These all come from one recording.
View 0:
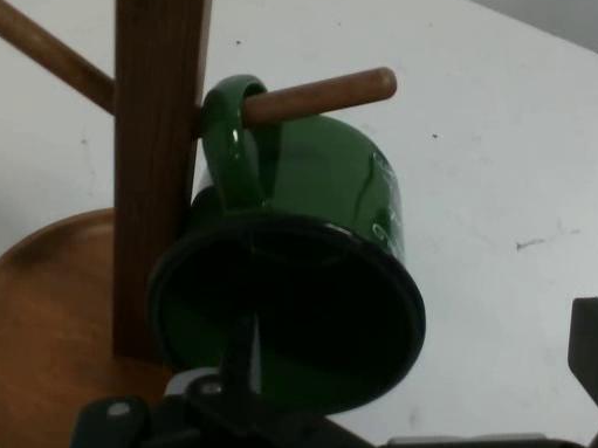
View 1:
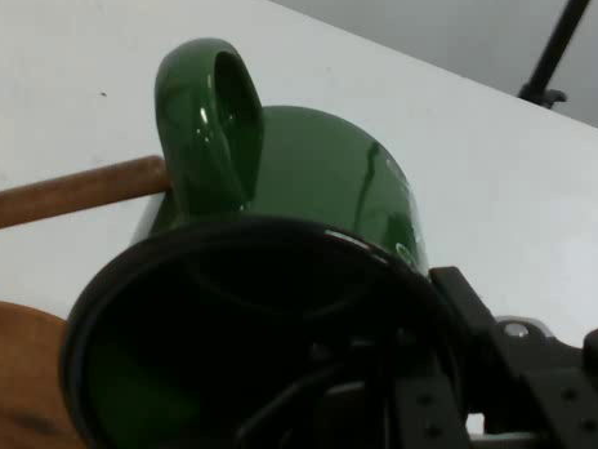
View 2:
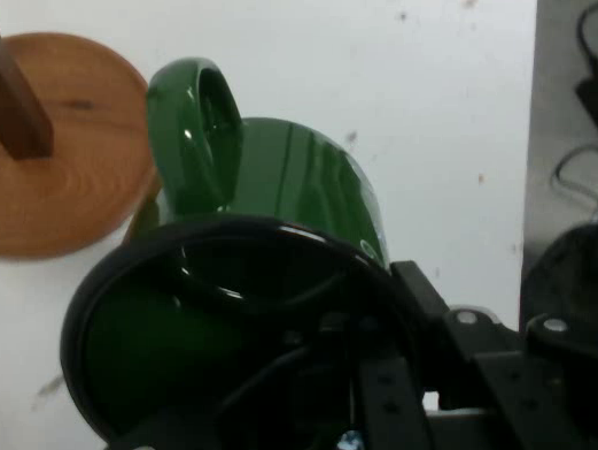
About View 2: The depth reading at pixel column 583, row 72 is 1095 millimeters.
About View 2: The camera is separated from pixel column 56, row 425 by 344 millimeters.
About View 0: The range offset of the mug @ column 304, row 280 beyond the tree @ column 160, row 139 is 53 millimeters.
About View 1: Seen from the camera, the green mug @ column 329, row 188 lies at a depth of 167 millimeters.
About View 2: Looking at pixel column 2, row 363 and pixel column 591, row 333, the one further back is pixel column 2, row 363.
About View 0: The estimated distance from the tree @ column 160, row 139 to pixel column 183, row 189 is 22 millimeters.
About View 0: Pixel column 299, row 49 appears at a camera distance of 517 millimeters.
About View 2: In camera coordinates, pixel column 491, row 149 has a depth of 418 millimeters.
